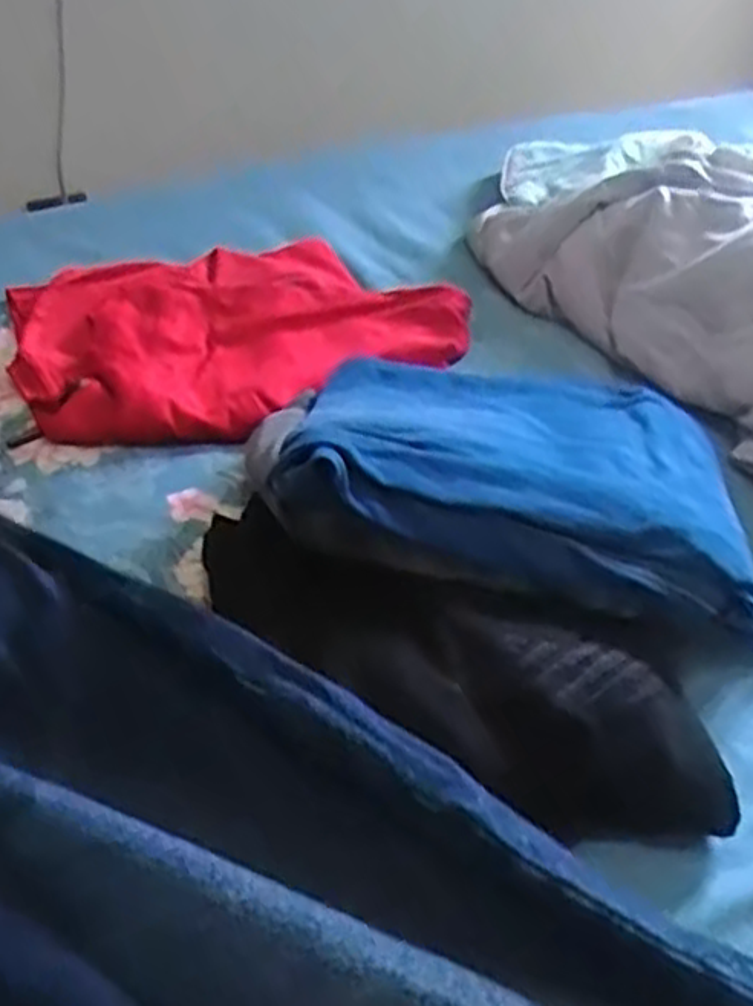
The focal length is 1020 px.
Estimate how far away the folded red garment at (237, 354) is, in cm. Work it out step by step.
Edge pixels: (8, 374), (470, 313)
Actual span ≈ 37.5 cm
Span in pixels = √((470 - 8)² + (374 - 313)²) = 466 px
Depth = focal length · actual span / span in pixels = 1020 · 37.5 / 466 = 82.1 cm
